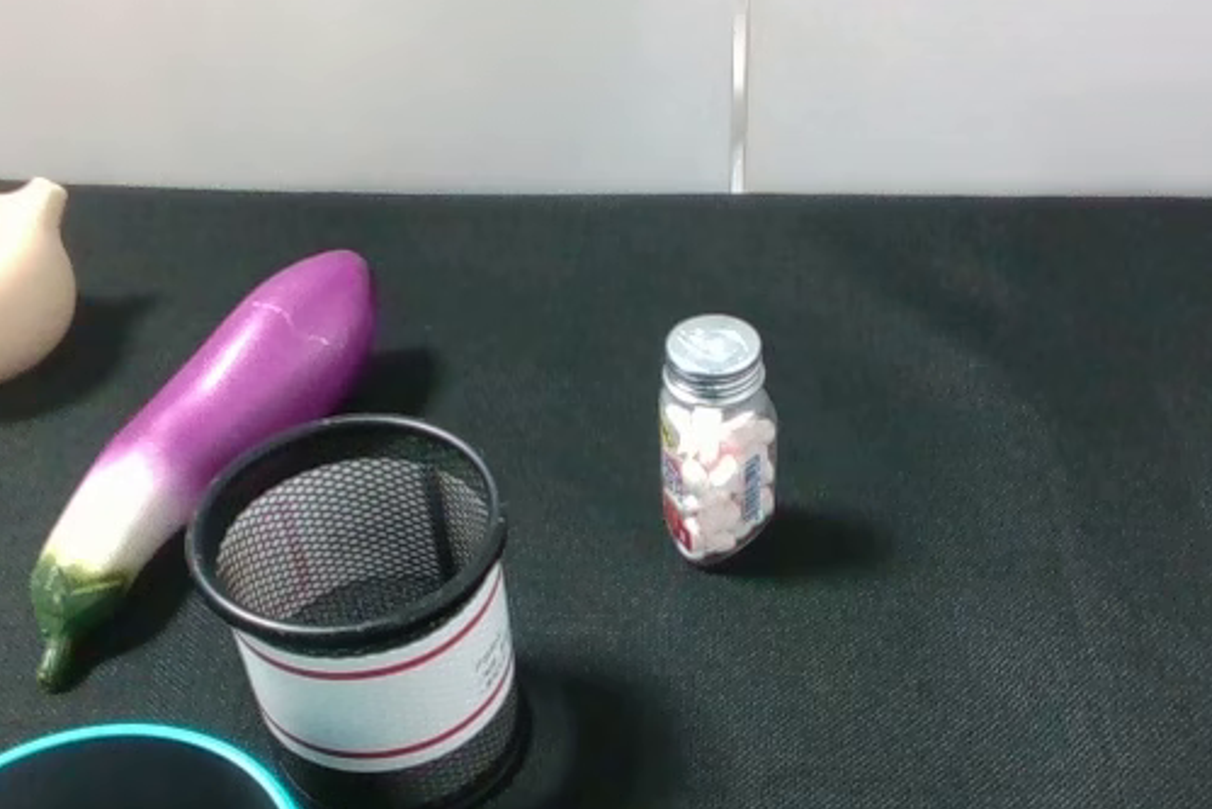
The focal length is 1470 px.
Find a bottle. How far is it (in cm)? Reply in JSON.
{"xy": [717, 460], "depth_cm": 49.3}
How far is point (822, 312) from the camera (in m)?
0.623
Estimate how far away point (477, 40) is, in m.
0.672
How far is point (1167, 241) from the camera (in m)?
0.650
